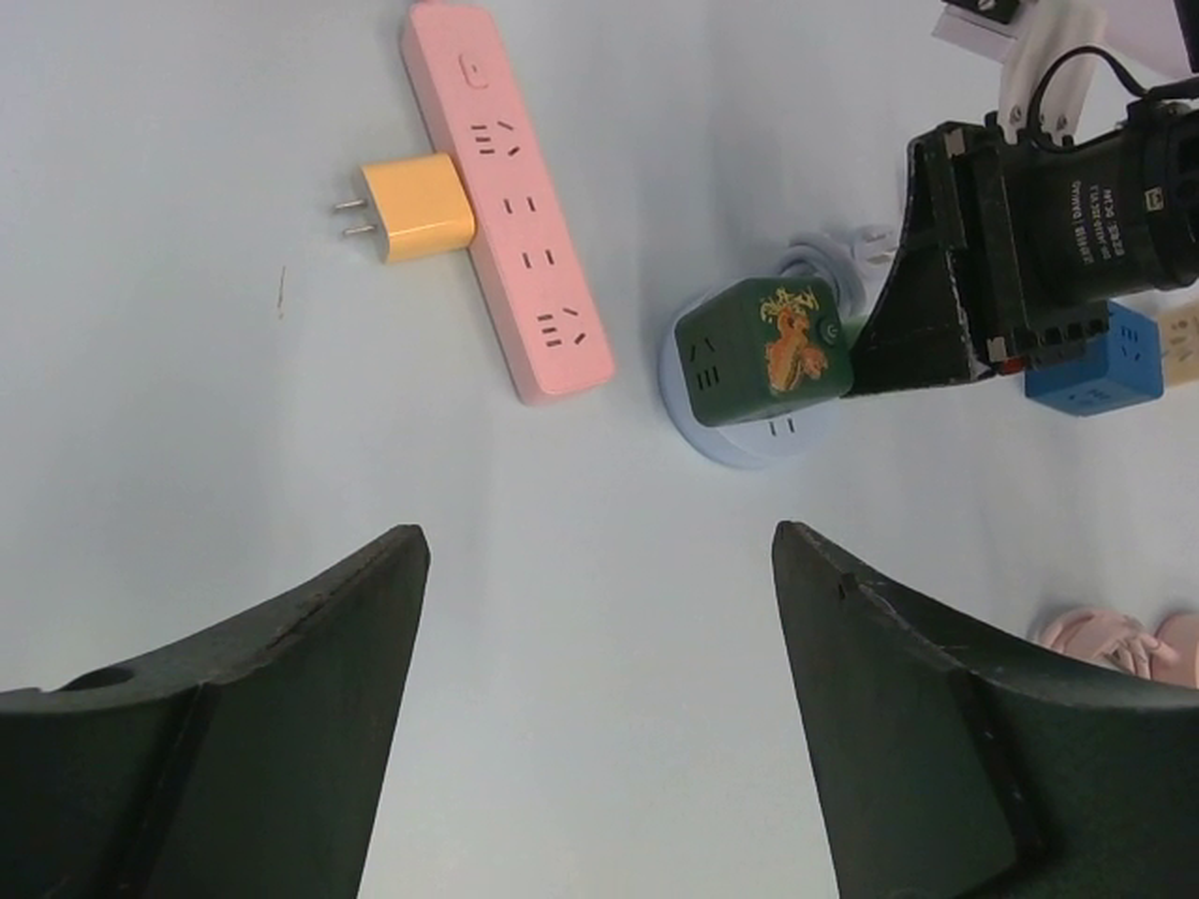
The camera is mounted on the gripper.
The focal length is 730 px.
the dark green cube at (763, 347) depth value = 31.9 cm
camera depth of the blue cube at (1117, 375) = 47.5 cm
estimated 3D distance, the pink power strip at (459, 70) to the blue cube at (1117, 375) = 44.5 cm
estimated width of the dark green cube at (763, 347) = 8.0 cm
